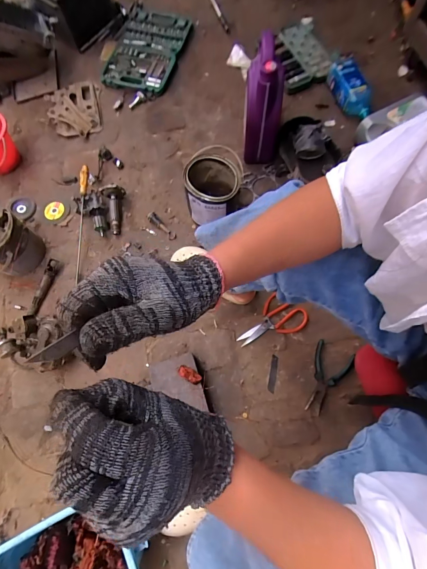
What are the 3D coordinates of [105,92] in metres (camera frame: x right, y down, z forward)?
(-0.367, -0.643, 1.069)

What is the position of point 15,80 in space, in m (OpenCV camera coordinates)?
(-0.673, -0.686, 1.068)

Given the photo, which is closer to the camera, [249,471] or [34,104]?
[249,471]

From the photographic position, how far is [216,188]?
95.4 centimetres

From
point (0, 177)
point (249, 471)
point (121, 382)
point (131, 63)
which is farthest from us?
point (131, 63)

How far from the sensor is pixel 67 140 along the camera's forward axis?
3.355ft

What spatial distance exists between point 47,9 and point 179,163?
642 millimetres

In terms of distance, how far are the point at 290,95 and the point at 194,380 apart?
3.212 feet

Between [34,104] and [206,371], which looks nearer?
[206,371]

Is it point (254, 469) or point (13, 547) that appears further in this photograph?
point (13, 547)

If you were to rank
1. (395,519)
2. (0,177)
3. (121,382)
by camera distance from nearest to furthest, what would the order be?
(121,382) → (395,519) → (0,177)

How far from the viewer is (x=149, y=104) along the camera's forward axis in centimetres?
104.7

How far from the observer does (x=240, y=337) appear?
839 mm

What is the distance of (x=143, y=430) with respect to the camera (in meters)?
0.168

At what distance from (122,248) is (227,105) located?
2.032 feet

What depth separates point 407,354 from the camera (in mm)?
453

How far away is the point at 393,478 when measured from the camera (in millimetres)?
329

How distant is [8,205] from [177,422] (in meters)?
1.019

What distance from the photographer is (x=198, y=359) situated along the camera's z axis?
2.641ft

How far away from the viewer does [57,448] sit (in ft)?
2.475

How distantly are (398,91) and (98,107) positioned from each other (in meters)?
1.011

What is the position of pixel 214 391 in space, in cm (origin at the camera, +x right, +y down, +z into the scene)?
(0.2, 27.6, 77.7)

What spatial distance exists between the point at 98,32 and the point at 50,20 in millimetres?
151
